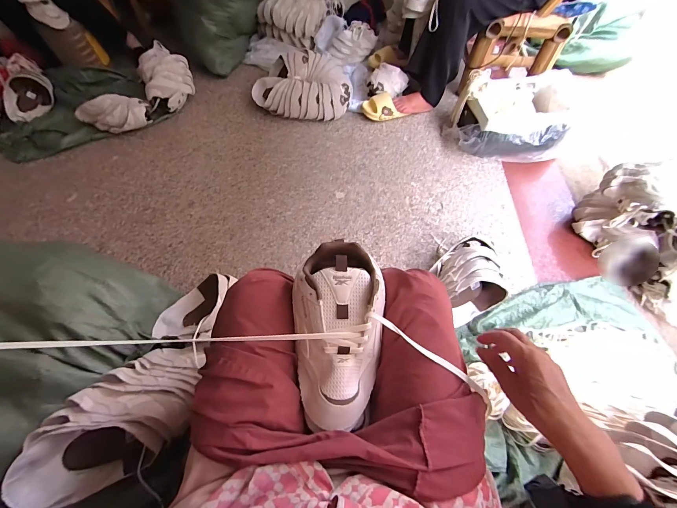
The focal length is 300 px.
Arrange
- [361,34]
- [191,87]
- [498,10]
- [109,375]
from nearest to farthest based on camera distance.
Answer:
1. [109,375]
2. [498,10]
3. [191,87]
4. [361,34]

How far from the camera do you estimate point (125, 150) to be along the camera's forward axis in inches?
47.41

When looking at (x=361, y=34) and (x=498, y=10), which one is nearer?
(x=498, y=10)

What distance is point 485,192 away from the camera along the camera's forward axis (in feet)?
3.692

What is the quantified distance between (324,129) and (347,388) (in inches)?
45.75

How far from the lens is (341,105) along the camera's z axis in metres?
1.260

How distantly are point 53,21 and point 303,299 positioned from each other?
165.5 cm

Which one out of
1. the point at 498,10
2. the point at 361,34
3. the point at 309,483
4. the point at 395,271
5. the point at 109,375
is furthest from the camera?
the point at 361,34

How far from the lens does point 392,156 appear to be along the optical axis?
1.215 m

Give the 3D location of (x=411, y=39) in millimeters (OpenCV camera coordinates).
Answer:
(326, -958, 1339)

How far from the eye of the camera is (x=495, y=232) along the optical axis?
40.40 inches

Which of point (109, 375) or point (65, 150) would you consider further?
point (65, 150)

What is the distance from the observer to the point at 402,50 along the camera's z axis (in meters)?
1.447

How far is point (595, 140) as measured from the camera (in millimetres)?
1406

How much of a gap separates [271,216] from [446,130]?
0.826m

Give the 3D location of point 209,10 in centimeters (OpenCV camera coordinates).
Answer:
(-57.2, -107.7, 132.8)

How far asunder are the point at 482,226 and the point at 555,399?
2.650 ft

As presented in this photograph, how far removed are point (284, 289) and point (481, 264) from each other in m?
0.601

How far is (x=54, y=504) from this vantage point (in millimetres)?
530

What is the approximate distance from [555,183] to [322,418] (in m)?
1.269

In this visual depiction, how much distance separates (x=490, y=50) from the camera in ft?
4.127

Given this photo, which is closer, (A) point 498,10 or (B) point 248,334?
(B) point 248,334

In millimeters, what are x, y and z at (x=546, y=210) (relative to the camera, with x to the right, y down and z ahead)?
(755, -159, 1089)
